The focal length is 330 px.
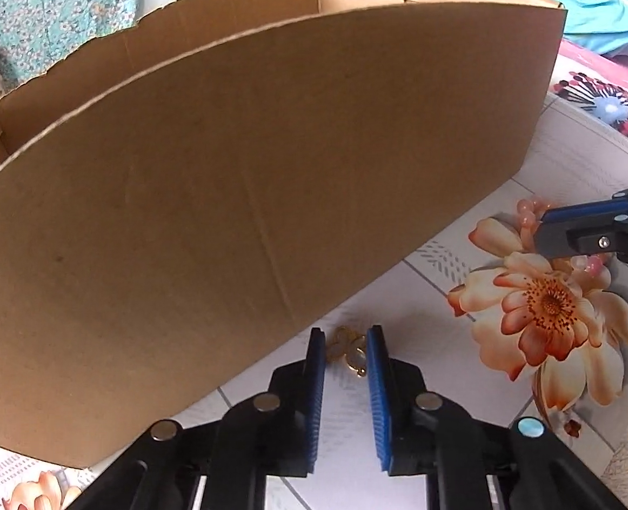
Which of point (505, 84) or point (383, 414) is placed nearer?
point (383, 414)

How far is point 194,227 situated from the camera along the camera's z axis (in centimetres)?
6.5

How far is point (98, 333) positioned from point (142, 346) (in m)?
0.015

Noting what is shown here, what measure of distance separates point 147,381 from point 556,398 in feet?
0.494

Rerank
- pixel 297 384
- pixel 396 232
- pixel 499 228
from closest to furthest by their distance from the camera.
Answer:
pixel 297 384 < pixel 396 232 < pixel 499 228

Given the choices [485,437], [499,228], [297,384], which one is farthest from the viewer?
[499,228]

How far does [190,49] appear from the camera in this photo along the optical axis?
20.8 centimetres

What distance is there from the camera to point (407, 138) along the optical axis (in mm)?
87

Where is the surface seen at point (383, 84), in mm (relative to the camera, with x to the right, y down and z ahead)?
(15, -39, 67)

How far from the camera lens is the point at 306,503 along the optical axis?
0.301 feet

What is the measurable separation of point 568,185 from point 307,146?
0.628 ft

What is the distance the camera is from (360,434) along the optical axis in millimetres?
106

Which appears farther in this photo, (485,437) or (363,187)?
(363,187)

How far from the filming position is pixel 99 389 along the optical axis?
0.253 feet

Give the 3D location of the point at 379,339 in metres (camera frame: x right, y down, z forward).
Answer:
(0.021, 0.028, 0.105)

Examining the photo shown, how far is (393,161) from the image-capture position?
0.091 m

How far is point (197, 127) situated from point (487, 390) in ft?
0.414

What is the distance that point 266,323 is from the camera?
110 millimetres

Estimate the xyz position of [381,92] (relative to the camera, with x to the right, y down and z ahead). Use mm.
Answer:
(15, -37, 69)

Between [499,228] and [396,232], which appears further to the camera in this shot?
[499,228]

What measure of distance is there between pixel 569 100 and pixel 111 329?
0.361 meters

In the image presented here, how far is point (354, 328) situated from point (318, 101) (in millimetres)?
94

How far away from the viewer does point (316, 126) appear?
66 mm
